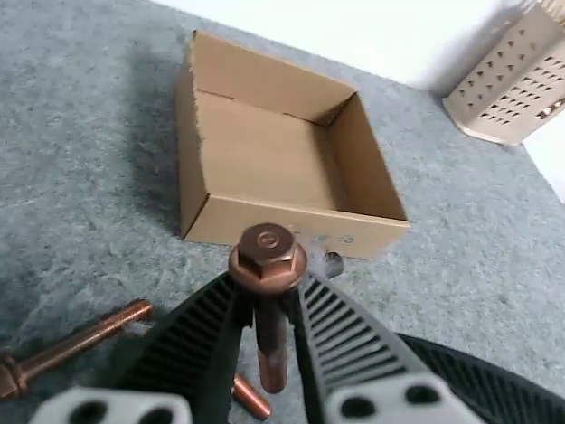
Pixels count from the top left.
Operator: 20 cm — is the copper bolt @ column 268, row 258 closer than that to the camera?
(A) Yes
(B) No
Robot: (A)
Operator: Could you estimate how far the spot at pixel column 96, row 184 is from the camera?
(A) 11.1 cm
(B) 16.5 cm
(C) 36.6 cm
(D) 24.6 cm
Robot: (D)
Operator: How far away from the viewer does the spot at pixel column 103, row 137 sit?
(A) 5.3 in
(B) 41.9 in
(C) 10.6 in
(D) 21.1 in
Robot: (C)
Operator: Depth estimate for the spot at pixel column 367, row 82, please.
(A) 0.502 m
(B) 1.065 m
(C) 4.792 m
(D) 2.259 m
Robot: (A)
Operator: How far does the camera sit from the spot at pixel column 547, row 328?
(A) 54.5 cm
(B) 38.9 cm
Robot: (B)
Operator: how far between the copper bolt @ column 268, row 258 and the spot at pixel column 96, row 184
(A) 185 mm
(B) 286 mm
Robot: (A)
